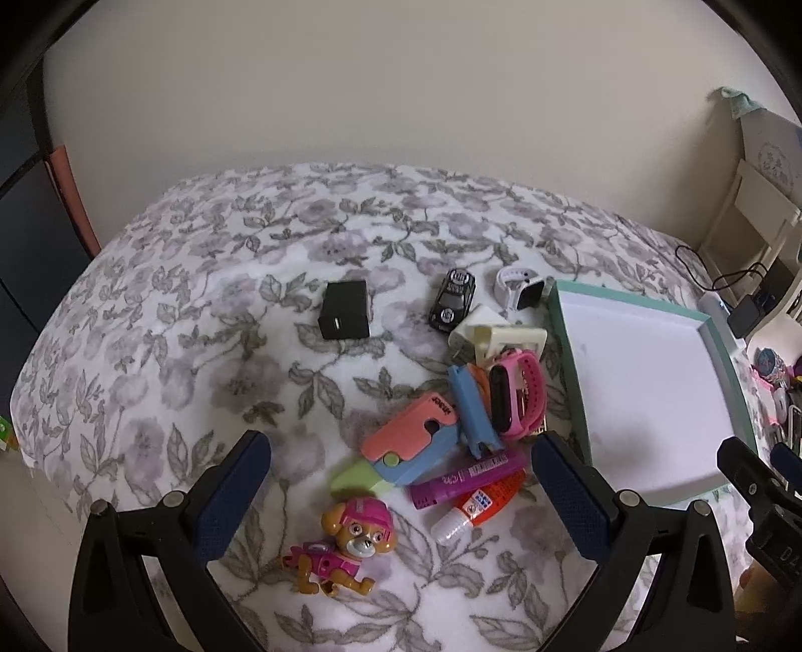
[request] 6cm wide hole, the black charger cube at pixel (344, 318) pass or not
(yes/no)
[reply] Yes
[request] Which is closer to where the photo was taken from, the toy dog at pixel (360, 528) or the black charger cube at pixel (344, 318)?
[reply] toy dog
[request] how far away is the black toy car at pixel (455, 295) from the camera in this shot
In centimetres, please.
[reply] 27.5
